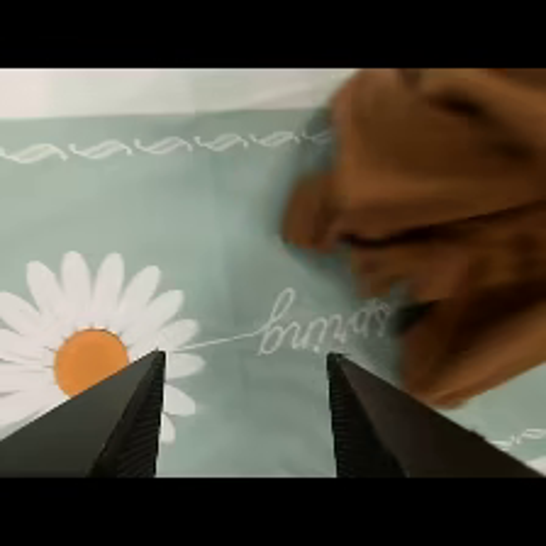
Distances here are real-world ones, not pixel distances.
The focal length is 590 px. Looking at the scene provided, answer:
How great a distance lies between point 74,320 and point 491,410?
29.1cm

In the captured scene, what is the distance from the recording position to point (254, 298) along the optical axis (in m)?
0.346

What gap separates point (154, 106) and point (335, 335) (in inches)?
6.84

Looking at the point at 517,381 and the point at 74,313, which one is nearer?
the point at 74,313

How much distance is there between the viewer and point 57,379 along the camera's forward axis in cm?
30.1

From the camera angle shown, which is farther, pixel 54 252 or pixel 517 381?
pixel 517 381

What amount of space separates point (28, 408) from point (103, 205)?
4.40 inches

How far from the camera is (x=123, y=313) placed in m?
0.316

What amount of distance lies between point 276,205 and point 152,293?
3.66 inches

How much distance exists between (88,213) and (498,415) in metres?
0.310

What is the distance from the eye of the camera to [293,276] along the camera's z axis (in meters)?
0.357

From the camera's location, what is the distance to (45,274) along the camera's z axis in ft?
0.990

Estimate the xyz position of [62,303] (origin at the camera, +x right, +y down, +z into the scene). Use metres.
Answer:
(-0.100, 0.011, 0.304)

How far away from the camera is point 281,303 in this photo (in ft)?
1.157

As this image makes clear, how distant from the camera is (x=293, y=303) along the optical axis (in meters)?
0.356

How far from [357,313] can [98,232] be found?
0.166 meters

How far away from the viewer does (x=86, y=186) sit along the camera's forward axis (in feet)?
1.026

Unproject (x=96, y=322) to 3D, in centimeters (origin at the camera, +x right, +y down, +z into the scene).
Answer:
(-8.4, 2.1, 31.0)

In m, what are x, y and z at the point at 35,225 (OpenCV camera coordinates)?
(-0.113, -0.029, 0.301)

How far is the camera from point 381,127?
0.328m
